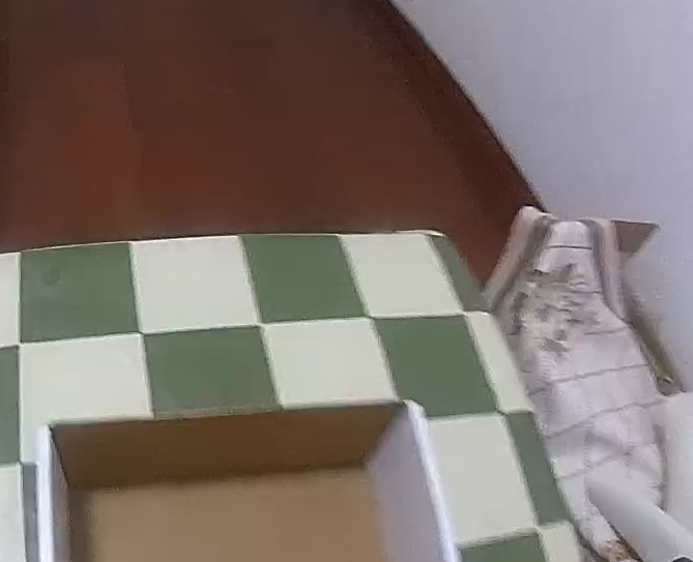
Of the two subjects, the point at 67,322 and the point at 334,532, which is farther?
the point at 67,322

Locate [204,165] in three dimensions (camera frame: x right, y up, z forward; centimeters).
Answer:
(-25.6, 22.3, 116.5)

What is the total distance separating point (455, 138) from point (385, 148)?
210 mm

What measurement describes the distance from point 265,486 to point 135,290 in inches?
6.09

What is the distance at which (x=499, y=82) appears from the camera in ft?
4.335

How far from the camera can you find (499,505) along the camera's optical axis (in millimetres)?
371

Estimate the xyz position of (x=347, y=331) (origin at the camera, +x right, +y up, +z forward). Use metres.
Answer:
(0.001, -0.033, 0.419)

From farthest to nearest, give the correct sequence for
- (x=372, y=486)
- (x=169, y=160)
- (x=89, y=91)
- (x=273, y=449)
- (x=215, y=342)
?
(x=89, y=91), (x=169, y=160), (x=215, y=342), (x=372, y=486), (x=273, y=449)

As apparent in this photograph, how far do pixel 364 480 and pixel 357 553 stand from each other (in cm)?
4.3

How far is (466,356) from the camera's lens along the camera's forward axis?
1.431 feet

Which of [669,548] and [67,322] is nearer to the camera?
[67,322]

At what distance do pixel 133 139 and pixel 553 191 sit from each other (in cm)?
81.0

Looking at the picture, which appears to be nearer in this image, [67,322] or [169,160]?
[67,322]

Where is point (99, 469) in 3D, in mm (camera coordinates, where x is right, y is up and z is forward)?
(-122, -93, 288)

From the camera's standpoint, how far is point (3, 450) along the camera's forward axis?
11.84 inches

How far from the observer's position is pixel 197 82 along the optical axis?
1.340 m

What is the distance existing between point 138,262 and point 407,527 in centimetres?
24.2

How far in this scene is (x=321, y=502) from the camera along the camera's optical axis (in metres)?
0.335

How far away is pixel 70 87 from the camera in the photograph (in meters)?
1.238

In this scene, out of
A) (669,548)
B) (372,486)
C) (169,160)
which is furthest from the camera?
(169,160)

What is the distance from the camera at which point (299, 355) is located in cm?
39.6

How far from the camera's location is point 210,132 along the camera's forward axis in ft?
4.035

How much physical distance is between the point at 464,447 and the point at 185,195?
83.6 centimetres
